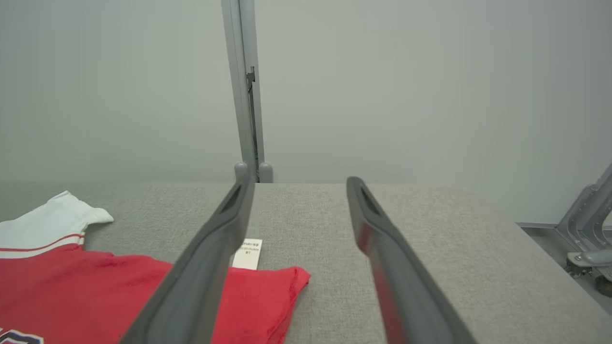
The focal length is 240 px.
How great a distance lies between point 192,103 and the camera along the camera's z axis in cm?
57.5

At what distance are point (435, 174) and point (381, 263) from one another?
2.287 ft

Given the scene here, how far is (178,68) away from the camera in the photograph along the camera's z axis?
1.746 feet

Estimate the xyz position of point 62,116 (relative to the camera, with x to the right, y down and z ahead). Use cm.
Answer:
(-65.7, -14.9, 59.0)

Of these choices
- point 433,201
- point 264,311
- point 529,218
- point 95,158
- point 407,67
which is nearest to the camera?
point 264,311

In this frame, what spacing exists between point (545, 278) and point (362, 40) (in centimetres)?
49.6

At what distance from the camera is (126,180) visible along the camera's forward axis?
0.698 m

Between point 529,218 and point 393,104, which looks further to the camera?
point 529,218

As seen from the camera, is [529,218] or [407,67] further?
[529,218]

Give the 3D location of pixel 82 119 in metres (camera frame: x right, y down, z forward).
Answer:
(-0.599, -0.141, 0.596)

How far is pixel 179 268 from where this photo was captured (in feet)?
0.204

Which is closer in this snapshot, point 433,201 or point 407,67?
point 433,201

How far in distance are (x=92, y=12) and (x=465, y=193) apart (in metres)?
0.827

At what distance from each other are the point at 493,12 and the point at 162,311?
0.687 metres

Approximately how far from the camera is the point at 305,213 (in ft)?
1.053

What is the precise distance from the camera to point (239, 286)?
21.4cm

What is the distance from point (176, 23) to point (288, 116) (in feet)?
1.026

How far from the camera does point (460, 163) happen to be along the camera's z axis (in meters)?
0.650

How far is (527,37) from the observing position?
1.572 ft

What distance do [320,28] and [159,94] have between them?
1.364 feet

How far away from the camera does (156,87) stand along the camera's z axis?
553 mm

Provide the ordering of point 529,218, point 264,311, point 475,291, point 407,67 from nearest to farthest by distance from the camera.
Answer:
point 264,311
point 475,291
point 407,67
point 529,218

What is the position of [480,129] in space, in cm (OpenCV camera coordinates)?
(45.3, -11.2, 59.5)
